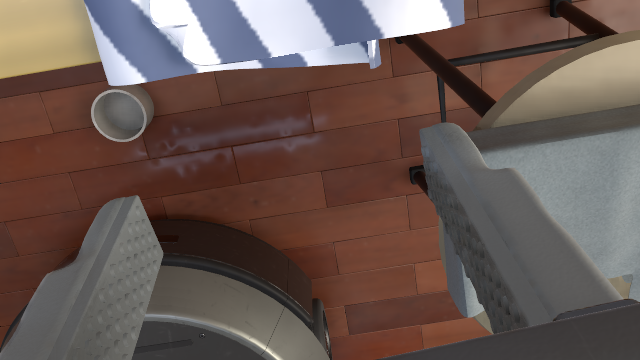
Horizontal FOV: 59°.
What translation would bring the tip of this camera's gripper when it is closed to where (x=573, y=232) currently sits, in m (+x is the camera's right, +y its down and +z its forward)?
(0.219, 0.040, 0.319)

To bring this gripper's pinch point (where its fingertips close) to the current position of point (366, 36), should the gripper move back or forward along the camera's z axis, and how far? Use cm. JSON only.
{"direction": "back", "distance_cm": 2.0}

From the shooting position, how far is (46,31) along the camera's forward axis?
5.66 inches

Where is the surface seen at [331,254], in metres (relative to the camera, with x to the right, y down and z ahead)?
(0.021, 0.136, 1.040)

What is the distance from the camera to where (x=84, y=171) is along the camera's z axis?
96.1 centimetres

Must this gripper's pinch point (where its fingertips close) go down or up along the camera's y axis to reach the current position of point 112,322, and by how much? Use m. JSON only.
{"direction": "down", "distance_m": 0.026}

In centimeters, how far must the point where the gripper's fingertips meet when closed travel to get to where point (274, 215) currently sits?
85.7

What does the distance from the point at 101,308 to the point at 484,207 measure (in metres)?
0.079

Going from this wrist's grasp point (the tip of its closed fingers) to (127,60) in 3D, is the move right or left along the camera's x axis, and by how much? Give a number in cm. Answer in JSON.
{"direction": "left", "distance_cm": 3.8}

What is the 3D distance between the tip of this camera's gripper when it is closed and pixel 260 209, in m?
0.853

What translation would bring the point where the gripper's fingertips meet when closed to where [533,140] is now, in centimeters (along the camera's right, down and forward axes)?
(17.1, -3.4, 28.0)

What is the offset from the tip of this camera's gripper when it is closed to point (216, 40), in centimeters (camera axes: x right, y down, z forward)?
(-1.6, -3.8, -1.3)

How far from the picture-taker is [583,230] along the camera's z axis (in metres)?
0.471

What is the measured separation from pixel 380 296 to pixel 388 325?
0.070 meters

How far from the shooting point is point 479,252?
101mm

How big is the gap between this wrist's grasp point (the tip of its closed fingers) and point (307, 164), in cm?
81.6

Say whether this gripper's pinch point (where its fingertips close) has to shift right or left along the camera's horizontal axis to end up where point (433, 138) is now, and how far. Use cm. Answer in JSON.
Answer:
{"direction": "right", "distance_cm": 3.7}

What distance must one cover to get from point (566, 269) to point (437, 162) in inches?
1.80

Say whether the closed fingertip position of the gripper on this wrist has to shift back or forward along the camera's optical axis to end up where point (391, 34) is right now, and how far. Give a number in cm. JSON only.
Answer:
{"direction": "back", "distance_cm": 2.1}

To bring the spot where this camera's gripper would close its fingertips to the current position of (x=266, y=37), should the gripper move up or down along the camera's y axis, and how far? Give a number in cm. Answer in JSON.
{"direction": "up", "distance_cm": 3.9}
